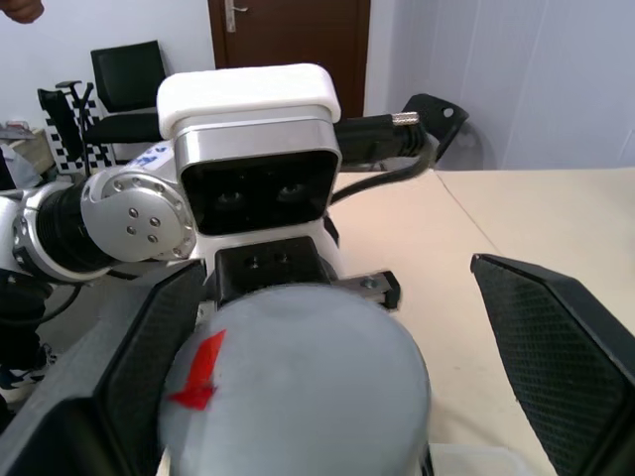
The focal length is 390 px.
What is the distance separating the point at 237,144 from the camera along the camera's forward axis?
0.322ft

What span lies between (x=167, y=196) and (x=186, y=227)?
0.78 inches

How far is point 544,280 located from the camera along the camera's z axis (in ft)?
0.240

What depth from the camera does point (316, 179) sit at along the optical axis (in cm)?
11.2

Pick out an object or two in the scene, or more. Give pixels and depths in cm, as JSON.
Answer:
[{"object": "lid", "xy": [299, 381], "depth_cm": 6.9}]

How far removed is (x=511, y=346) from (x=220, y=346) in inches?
2.41

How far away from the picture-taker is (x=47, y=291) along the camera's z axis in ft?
0.903

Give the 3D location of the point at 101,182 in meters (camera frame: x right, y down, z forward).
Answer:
(-0.114, -0.028, 0.212)

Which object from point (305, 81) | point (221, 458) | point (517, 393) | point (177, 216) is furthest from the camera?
point (177, 216)

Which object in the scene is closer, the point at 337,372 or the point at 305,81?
the point at 337,372

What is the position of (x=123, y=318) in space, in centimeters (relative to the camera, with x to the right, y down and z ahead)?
(-3.1, 1.4, 6.5)

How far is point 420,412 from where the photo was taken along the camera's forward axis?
0.070m

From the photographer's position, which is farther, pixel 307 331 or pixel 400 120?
pixel 400 120

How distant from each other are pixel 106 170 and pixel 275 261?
0.144 meters

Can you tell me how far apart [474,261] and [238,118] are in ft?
0.236

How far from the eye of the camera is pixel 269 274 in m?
0.123

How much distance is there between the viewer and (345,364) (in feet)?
0.235

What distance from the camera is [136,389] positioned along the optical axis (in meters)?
0.060
